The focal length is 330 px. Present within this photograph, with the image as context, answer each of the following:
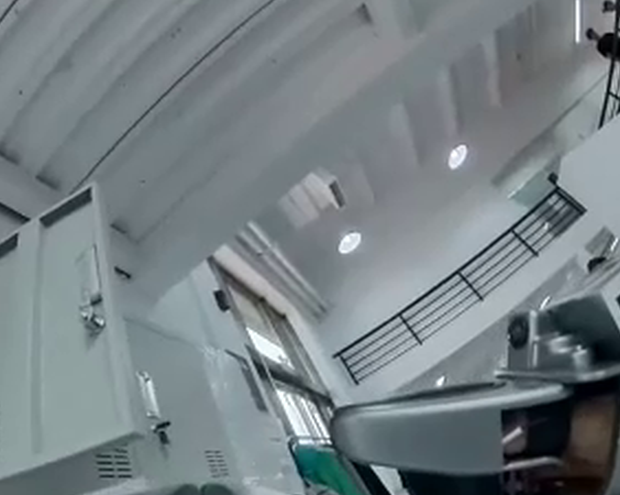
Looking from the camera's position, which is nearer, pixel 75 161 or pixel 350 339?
pixel 75 161

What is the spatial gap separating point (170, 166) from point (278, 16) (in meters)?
0.889

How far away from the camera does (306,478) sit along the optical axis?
1.934 m

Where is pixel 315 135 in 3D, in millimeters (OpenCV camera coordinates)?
(40, -543, 1663)

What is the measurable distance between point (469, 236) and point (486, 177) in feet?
4.616

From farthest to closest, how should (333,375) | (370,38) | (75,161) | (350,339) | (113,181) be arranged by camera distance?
(350,339) → (333,375) → (370,38) → (113,181) → (75,161)

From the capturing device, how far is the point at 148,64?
50.09 inches

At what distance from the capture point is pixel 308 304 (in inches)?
295.48

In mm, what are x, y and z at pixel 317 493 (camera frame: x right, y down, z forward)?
(146, 1535, 1806)

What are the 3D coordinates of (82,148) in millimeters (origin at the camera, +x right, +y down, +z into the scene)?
(-1009, -513, 1303)

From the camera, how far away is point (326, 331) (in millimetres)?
7451

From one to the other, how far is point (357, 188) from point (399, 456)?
6.691 metres

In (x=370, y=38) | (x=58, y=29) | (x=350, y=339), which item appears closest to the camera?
(x=58, y=29)

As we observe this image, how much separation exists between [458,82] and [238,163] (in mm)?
6064

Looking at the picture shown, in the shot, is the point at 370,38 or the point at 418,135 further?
the point at 418,135

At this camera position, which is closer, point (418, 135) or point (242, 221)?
point (242, 221)

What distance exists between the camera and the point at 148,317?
1592 millimetres

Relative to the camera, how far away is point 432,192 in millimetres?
8002

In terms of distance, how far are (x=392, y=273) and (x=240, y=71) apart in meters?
6.582

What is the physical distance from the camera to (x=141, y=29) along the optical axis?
46.19 inches

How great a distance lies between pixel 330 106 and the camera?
5.354 feet

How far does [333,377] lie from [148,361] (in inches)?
241.76

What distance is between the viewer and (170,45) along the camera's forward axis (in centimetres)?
128.0
